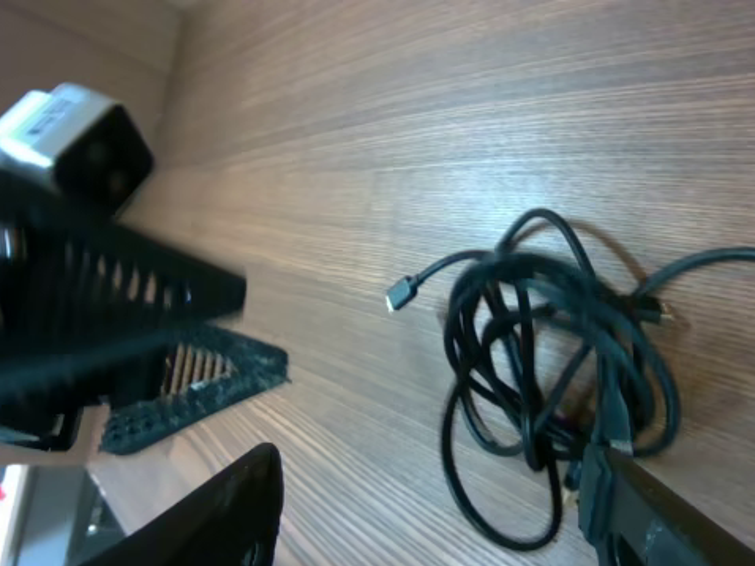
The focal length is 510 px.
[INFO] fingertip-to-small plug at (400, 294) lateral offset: 3.1 cm left
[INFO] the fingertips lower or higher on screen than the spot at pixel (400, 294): lower
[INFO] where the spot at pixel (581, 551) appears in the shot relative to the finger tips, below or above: below
